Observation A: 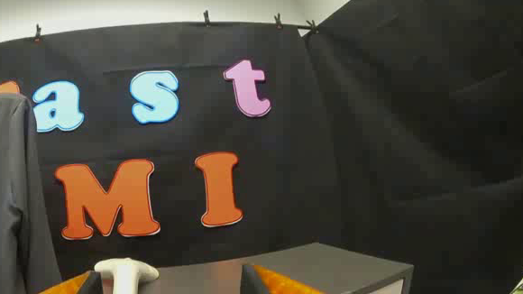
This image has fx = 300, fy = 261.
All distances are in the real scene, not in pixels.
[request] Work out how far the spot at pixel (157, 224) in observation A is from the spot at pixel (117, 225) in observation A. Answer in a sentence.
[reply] I'd say 15.1 centimeters.
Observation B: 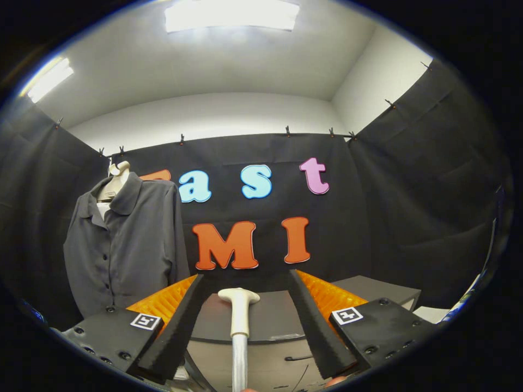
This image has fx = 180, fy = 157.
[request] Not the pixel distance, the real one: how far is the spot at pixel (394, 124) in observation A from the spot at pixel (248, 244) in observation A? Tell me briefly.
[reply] Estimated: 79.2 centimeters.
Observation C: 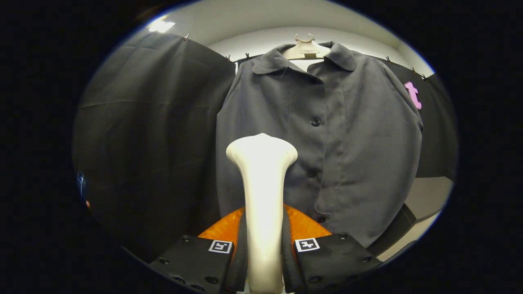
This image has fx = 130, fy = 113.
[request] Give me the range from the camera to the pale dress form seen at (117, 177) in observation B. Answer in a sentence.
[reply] The depth is 43.3 centimeters.
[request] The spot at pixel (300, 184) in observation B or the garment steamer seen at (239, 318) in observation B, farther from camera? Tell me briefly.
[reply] the spot at pixel (300, 184) in observation B
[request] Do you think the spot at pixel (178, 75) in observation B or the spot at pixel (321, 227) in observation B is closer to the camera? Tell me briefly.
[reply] The spot at pixel (321, 227) in observation B.
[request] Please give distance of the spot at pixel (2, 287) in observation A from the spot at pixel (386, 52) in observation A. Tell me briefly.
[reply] About 137.7 centimeters.
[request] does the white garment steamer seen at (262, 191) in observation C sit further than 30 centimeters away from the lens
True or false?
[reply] false
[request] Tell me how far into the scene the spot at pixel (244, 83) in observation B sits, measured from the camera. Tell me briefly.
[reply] Around 178.7 centimeters.
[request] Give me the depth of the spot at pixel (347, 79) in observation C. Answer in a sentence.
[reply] Its depth is about 18.9 centimeters.
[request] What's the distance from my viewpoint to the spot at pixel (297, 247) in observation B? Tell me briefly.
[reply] 103.8 centimeters, roughly.
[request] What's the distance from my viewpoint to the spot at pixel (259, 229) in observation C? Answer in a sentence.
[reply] I'd estimate 9.3 centimeters.
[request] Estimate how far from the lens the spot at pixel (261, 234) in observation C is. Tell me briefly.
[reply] Somewhere near 8.9 centimeters.
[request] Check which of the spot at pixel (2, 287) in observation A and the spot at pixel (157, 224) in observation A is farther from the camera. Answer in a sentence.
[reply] The spot at pixel (157, 224) in observation A is more distant.
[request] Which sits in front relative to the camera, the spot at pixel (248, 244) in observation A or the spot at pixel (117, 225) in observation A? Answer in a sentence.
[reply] The spot at pixel (117, 225) in observation A is closest.
